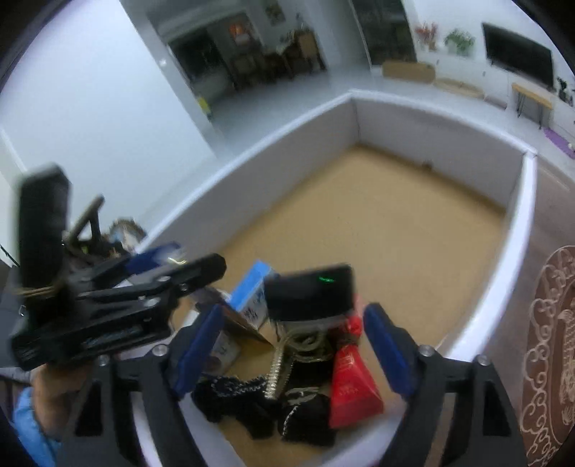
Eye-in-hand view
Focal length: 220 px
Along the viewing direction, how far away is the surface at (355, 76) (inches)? Around 91.9 inches.
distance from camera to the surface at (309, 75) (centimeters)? Around 297.0 centimeters.
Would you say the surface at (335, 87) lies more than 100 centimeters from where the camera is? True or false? True.
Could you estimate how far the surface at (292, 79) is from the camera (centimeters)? Around 311.2 centimeters.
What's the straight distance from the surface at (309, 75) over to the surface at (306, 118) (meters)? Around 3.783 meters.
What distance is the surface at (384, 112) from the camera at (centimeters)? Around 31.8 centimeters.
